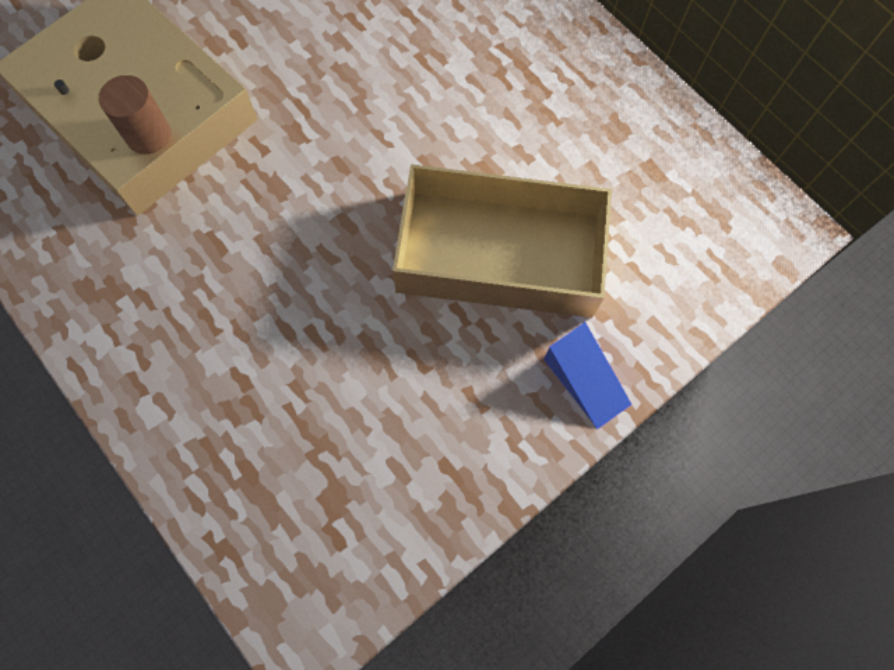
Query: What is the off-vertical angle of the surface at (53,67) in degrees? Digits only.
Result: 90
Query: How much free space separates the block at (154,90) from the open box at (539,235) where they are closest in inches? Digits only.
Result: 7.8
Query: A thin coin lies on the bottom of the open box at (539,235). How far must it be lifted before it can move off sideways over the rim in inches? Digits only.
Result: 2.1
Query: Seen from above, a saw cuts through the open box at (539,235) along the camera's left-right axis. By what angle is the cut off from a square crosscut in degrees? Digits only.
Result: 85
